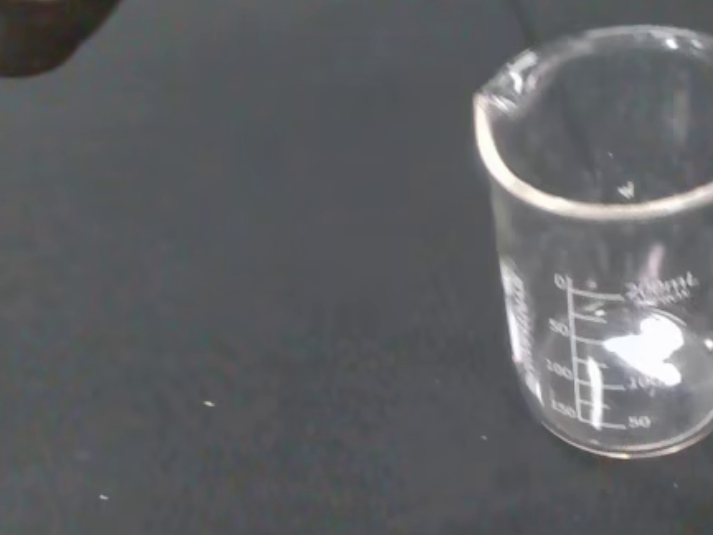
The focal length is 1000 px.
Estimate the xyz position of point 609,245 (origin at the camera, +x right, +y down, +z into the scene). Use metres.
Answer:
(0.054, -0.005, 0.214)

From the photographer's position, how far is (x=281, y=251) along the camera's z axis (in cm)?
35.8

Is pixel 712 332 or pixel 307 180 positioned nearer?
pixel 712 332

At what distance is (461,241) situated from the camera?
343 mm

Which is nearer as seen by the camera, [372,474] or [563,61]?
[563,61]

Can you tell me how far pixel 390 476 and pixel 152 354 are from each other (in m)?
0.098

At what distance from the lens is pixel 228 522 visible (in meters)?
0.285

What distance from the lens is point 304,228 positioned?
0.363m

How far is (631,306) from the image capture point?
0.748 feet

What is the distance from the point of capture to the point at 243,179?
0.390m

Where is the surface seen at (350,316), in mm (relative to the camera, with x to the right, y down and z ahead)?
(-2, 16, 330)

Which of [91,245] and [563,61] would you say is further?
[91,245]

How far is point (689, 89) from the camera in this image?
0.246m

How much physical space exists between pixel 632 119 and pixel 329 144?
159 mm

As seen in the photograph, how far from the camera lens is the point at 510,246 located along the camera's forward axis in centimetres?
23.9

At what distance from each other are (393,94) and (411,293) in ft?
0.356

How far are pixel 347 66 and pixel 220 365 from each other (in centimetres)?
15.7
